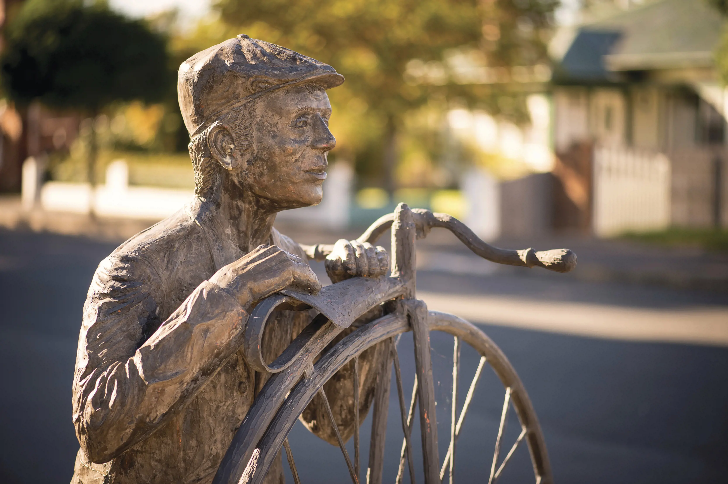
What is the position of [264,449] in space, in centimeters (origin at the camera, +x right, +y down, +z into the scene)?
(-19, 40, 146)

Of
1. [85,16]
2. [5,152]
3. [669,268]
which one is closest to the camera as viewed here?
[669,268]

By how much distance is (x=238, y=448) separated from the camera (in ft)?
4.66

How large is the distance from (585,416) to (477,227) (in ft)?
32.4

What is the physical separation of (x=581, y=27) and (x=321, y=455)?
20.0m

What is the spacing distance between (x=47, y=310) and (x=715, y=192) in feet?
46.3

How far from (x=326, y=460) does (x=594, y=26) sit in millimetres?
20422

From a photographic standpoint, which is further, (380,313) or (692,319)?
(692,319)

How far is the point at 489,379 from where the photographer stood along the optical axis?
5.93m

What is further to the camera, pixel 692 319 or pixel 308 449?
pixel 692 319

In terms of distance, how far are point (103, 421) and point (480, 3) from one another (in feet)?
56.8

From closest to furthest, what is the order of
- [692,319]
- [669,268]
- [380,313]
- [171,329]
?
[171,329] < [380,313] < [692,319] < [669,268]

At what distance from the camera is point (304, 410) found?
215cm

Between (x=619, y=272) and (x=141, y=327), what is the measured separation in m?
10.1

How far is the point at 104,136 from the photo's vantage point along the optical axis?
25719 mm

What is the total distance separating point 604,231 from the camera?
15.7m

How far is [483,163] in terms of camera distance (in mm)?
22266

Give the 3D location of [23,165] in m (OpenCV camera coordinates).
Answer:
(-11.05, -2.47, 24.41)

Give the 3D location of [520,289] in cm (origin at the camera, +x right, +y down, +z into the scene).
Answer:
(207, 63, 995)

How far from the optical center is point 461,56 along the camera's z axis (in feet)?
66.7

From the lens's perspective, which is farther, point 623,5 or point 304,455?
point 623,5

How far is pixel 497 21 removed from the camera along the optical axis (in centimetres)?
1686

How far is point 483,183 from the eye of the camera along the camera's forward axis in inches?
579
